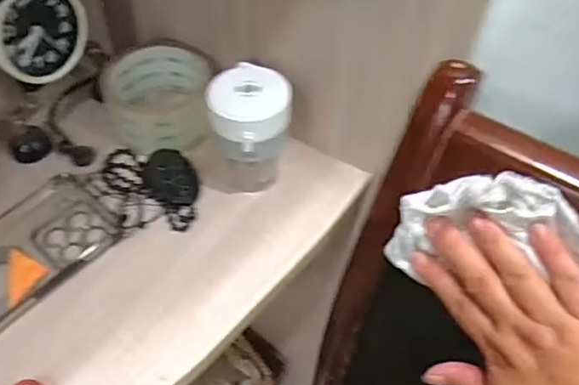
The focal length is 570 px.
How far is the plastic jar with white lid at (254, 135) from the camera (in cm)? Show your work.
Opposite edges: (249, 62), (249, 192)
Real span ~ 9.7 cm
Apparent span = 192 - 62 = 130 px
Depth = focal length * real span / apparent span = 570 * 9.7 / 130 = 42.5 cm
